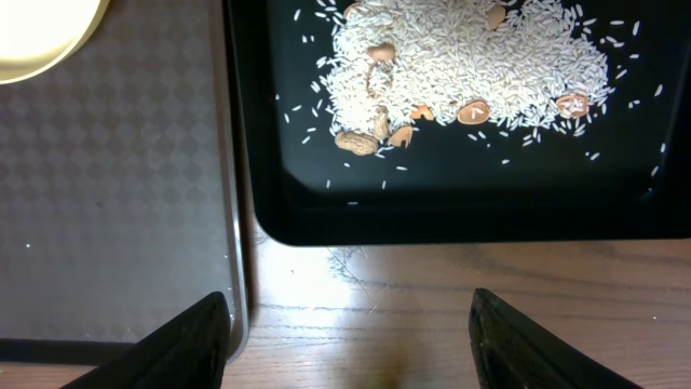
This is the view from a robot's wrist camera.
Along the tool axis, the black tray near (559,196) sits beyond the tool tip by fourteen centimetres.
The brown tray near (121,247) sits twenty-six centimetres from the camera.
The lateral shift required before the jaws line up with the brown tray near (121,247) is seventeen centimetres left.
